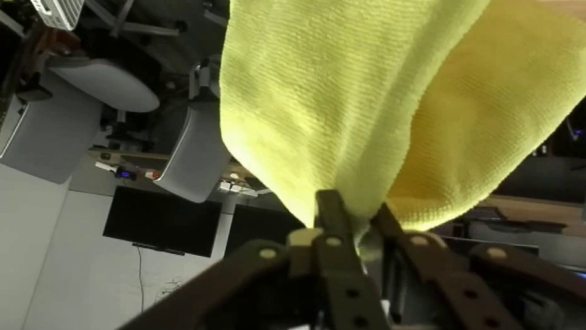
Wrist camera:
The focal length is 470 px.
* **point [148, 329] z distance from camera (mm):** 91
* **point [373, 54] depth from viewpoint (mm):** 150
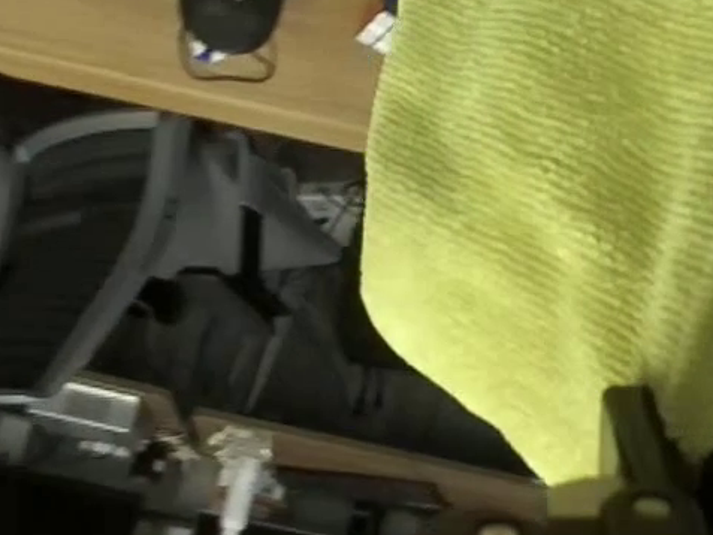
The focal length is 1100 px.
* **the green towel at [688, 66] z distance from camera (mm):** 155
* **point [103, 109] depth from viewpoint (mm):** 2195
